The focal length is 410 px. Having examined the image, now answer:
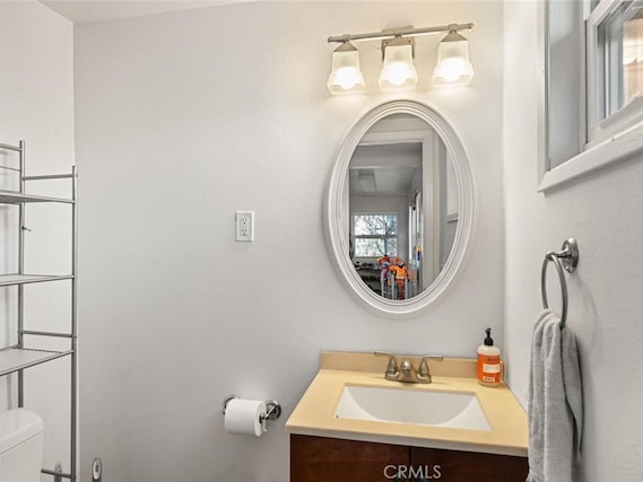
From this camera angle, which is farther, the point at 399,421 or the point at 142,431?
the point at 142,431

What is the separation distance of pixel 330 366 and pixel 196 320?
0.62 m

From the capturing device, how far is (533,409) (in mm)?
857

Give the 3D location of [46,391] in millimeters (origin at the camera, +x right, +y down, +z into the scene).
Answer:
(-1172, 641, 1745)

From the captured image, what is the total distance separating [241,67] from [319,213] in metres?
0.72

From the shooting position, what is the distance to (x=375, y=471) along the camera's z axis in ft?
3.74

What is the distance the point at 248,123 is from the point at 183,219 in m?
0.50

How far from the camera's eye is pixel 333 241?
164 centimetres

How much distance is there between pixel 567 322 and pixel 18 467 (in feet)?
5.57

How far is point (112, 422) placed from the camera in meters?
1.88

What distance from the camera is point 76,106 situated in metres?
1.91

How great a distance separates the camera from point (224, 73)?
1.77 metres

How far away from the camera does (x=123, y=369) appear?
1867 mm

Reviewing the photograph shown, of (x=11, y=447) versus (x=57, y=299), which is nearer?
(x=11, y=447)

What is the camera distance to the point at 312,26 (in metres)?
1.68

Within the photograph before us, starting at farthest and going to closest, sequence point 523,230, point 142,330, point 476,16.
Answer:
1. point 142,330
2. point 476,16
3. point 523,230

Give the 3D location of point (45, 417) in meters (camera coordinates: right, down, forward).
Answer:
(-1.17, 0.75, 1.74)

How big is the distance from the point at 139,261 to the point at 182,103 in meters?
0.73

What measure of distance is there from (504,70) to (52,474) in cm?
236

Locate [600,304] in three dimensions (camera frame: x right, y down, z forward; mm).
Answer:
(499, 113, 745)

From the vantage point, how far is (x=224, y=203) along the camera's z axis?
5.77 ft

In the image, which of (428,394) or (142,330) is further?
(142,330)

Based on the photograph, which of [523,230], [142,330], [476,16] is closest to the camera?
[523,230]
